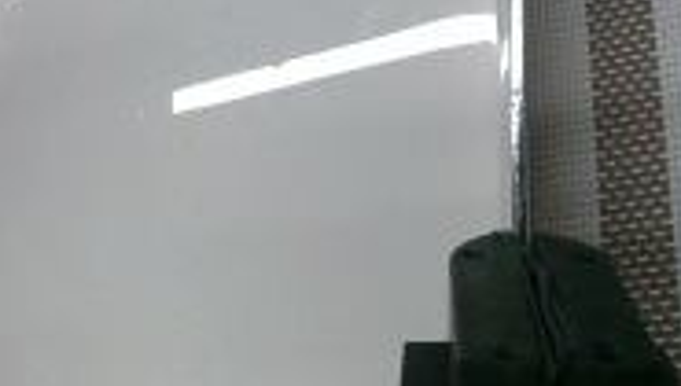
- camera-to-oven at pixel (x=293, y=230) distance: not in the image
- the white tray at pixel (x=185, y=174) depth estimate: 163 millimeters
